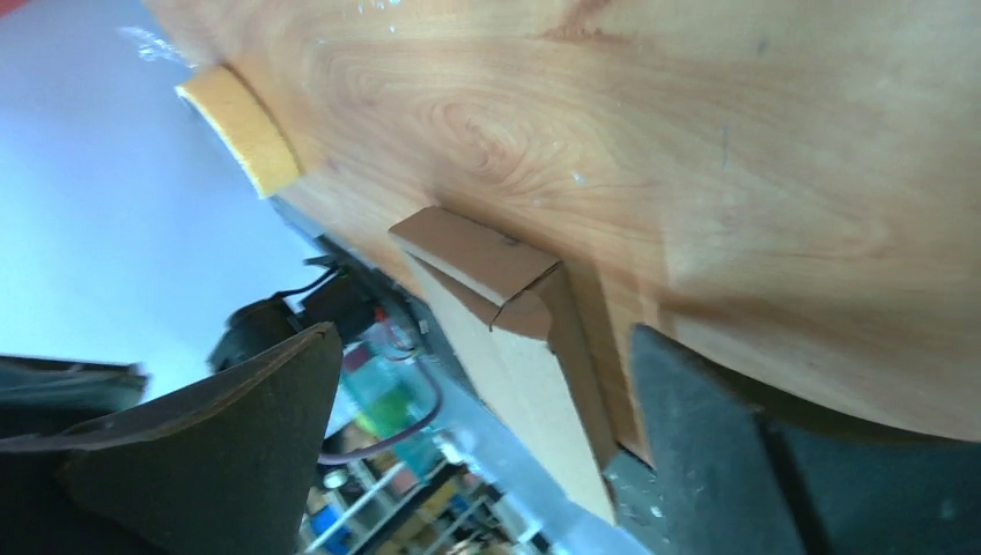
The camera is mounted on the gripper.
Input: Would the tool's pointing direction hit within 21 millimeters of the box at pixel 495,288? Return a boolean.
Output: True
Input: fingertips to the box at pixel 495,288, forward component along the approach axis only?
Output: Looking down the gripper's axis, the fingertips are behind the box at pixel 495,288 by 0.9 inches.
